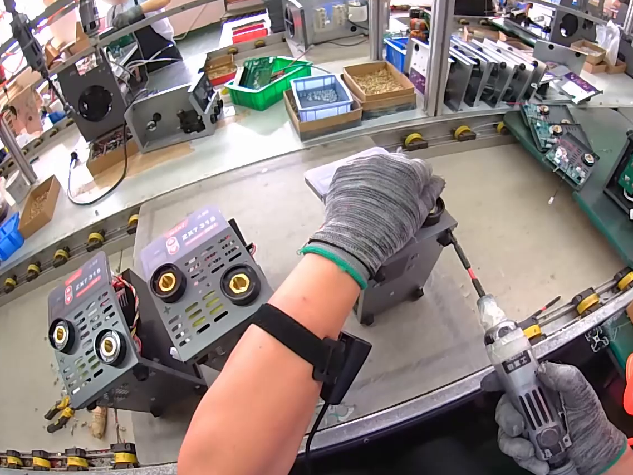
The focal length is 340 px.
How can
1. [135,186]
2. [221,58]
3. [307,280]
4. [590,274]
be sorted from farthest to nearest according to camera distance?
[221,58] → [135,186] → [590,274] → [307,280]

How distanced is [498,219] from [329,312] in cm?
59.1

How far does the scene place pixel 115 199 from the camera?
2.701ft

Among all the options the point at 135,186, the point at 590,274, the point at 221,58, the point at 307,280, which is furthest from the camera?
the point at 221,58

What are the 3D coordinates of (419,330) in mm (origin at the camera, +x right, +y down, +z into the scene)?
(153, 140, 484)

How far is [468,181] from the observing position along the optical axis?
2.645 ft

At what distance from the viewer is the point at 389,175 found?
29.6cm

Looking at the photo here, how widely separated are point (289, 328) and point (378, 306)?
27.1cm

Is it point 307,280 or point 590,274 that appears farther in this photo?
point 590,274

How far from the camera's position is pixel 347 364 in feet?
0.986

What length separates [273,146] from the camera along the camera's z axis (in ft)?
2.778

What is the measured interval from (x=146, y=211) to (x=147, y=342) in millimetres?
472

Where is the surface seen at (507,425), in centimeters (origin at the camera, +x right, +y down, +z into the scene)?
(16.5, 17.0, 23.7)

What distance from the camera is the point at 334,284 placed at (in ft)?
0.895

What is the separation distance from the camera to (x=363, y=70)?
0.943m

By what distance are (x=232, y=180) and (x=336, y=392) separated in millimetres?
581

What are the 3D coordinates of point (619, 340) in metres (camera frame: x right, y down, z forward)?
(0.503, 0.173, 0.386)

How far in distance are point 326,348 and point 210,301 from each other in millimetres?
134

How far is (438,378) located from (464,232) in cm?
37.2

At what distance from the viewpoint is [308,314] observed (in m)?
0.261

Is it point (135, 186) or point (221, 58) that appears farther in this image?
point (221, 58)

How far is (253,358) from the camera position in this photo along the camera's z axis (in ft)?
0.790
